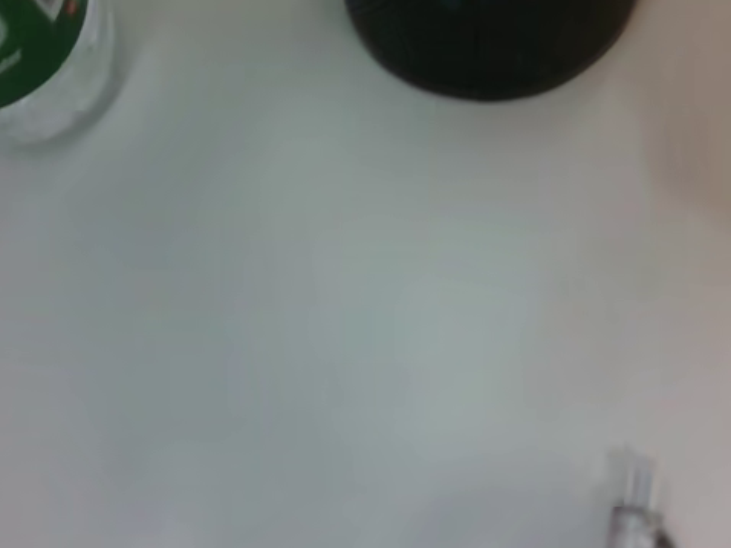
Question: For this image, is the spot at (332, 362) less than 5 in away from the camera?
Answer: No.

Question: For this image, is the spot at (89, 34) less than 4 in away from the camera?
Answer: No.

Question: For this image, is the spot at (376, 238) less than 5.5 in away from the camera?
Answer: No.

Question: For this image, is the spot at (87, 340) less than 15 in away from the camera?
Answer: Yes.

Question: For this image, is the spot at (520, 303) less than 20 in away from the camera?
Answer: Yes.

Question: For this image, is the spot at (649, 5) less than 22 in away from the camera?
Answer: Yes.

